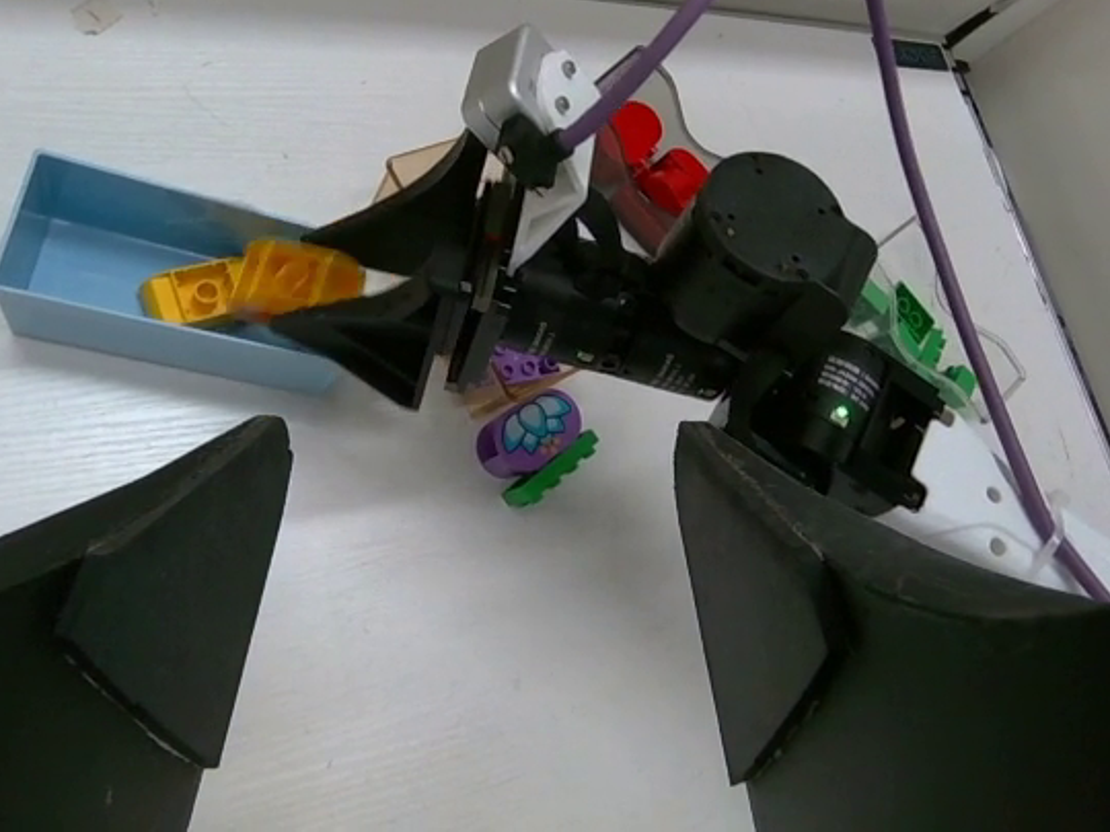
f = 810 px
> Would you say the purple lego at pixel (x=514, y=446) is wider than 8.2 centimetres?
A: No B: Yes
A
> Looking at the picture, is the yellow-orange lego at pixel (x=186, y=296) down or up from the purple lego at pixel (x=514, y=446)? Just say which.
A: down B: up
B
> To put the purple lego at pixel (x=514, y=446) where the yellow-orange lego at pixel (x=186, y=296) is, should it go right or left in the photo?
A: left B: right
A
